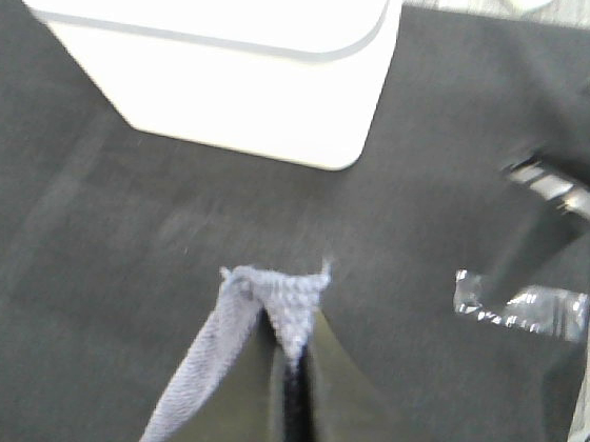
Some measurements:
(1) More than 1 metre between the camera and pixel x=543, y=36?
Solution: nope
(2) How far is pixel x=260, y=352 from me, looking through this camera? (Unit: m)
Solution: approximately 0.095 metres
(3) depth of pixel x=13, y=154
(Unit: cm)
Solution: approximately 68.1 centimetres
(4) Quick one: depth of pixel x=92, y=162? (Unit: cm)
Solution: approximately 65.8 centimetres
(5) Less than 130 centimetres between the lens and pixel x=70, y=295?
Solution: yep
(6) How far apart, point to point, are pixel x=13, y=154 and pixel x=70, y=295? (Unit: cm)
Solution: approximately 23.0 centimetres
